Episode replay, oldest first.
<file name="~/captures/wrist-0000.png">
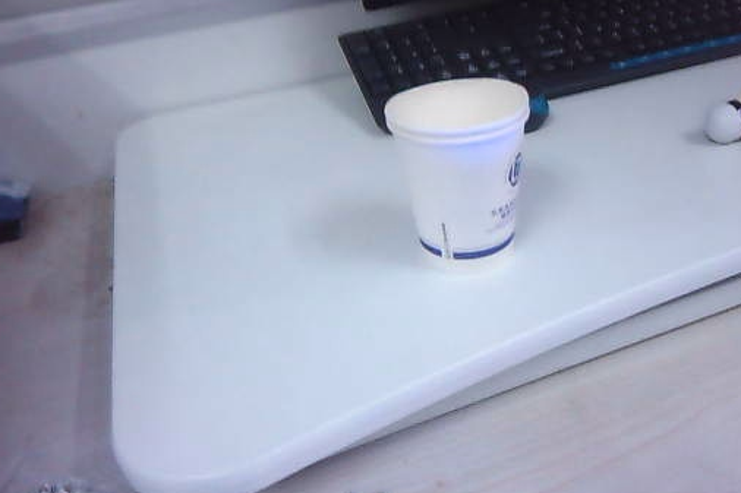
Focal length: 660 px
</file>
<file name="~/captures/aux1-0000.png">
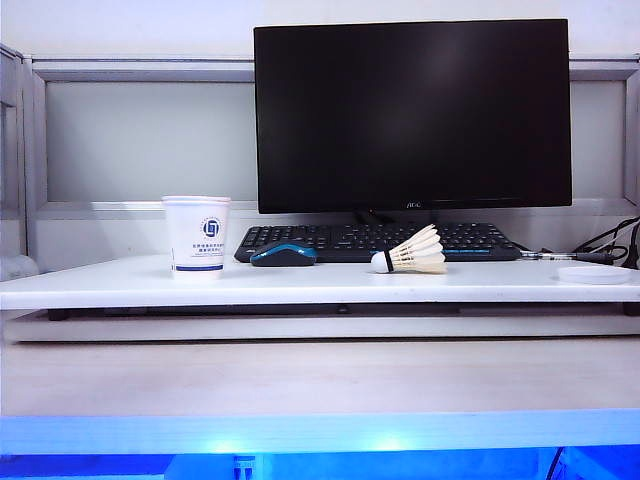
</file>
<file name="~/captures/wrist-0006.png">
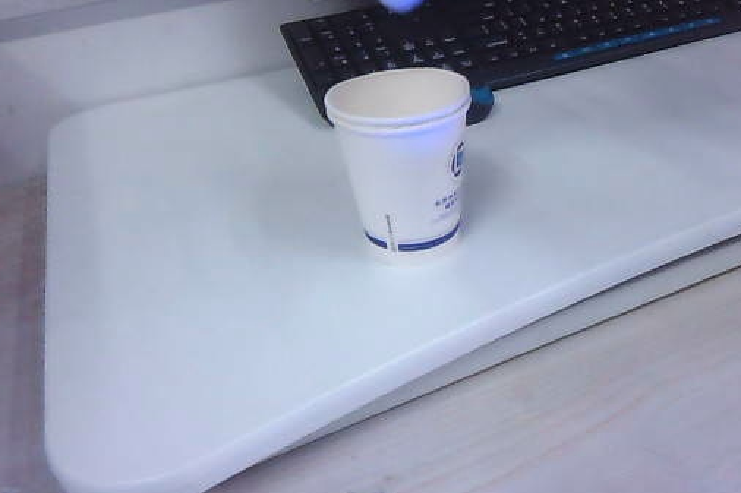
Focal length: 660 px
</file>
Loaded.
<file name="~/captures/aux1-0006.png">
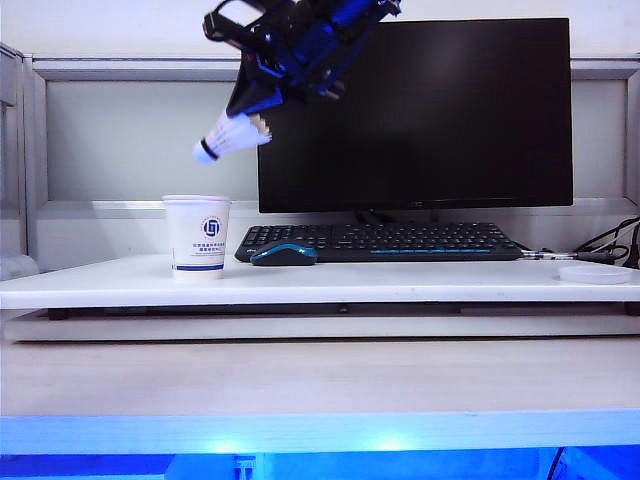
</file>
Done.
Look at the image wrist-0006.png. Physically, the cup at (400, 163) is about 4 inches in length.
